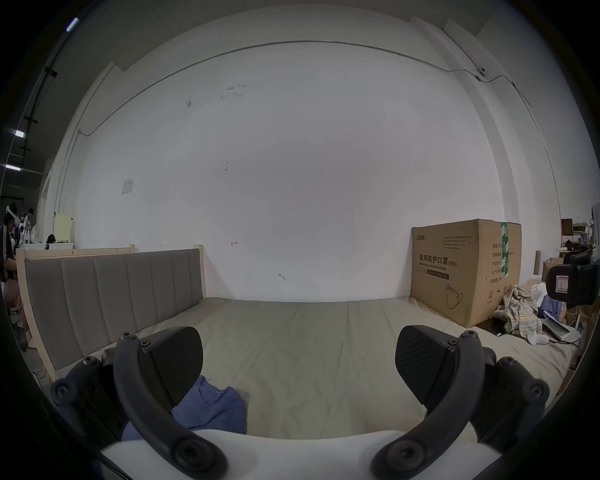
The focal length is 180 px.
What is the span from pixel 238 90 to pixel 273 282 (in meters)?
1.691

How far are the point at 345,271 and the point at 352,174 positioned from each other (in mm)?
655

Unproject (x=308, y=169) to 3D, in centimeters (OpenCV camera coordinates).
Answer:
(5.2, -47.9, 113.5)

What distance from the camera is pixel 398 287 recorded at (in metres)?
1.101

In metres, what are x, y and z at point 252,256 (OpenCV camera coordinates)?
(-0.326, 0.109, 1.158)

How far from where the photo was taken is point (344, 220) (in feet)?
3.682

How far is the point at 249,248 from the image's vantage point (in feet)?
3.802

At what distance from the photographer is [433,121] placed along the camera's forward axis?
1.057m

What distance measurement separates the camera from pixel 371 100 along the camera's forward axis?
109.9 cm

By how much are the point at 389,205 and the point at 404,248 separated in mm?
317

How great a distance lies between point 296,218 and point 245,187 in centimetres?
42.5

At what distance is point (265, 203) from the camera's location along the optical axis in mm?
1152

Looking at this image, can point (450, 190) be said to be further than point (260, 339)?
Yes

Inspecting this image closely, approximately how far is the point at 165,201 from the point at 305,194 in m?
1.181

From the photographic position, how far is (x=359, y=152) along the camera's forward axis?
3.649 ft

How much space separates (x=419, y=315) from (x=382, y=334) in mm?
301

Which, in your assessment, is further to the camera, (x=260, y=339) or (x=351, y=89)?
(x=351, y=89)

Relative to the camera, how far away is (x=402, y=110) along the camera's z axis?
1.080 m

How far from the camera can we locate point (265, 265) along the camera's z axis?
1.152 metres

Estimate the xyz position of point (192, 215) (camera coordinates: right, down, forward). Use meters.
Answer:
(-0.826, -0.189, 1.185)
